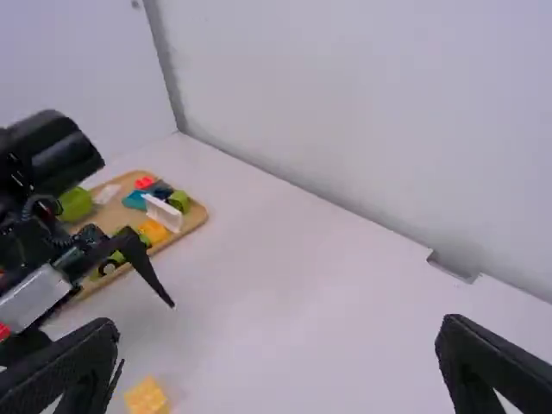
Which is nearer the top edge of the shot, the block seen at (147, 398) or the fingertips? the fingertips
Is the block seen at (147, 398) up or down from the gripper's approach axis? down
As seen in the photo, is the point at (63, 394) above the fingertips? no
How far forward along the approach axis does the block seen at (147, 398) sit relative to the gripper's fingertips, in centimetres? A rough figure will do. 15 centimetres
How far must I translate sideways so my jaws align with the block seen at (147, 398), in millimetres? 133 millimetres left
